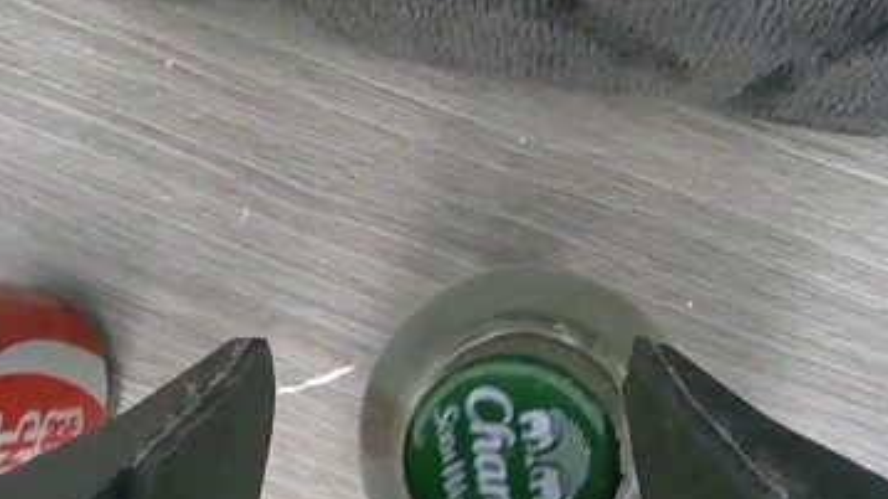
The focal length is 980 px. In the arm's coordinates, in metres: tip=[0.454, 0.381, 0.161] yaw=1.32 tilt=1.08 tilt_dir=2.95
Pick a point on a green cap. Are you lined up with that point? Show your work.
Green cap: at (509, 455)
Spot straight below the gripper: (502, 402)
Offset right in the picture ≈ 0.012 m
Offset up in the picture ≈ -0.014 m
Picture right, in the arm's axes = (cos(yaw), sin(yaw)) = (cos(1.32), sin(1.32)) = (0.248, 0.969)
Picture up, in the arm's axes = (-sin(yaw), cos(yaw)) = (-0.969, 0.248)
Move = offset right × picture right + offset up × picture up = 0.012 × (0.248, 0.969) + (-0.014) × (-0.969, 0.248) = (0.017, 0.008) m
Target = tip + move = (0.454, 0.381) + (0.017, 0.008) = (0.471, 0.389) m
Distance to move = √(0.017² + 0.008²) = 0.019 m
Lined up (within 0.02 m)? 0.019 < 0.02, so yes
